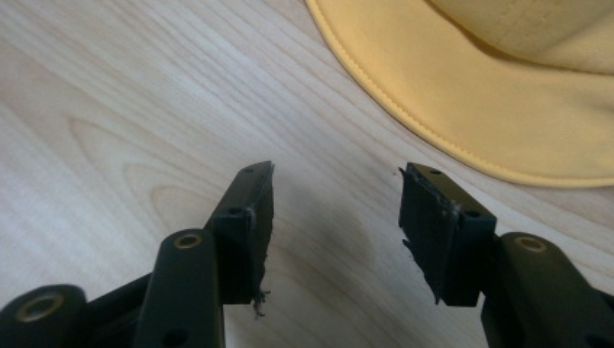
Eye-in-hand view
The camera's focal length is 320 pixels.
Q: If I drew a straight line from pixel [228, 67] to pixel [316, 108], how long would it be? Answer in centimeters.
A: Approx. 4.4 centimeters.
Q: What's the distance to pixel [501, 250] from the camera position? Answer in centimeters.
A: Approx. 6.7 centimeters.
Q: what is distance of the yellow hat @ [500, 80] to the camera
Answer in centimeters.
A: Approx. 12.5 centimeters.
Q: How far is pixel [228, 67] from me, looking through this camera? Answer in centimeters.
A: Approx. 14.3 centimeters.
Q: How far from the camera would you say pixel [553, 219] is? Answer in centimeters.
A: Approx. 13.5 centimeters.
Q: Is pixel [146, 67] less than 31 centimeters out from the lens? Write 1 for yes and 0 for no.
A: 1
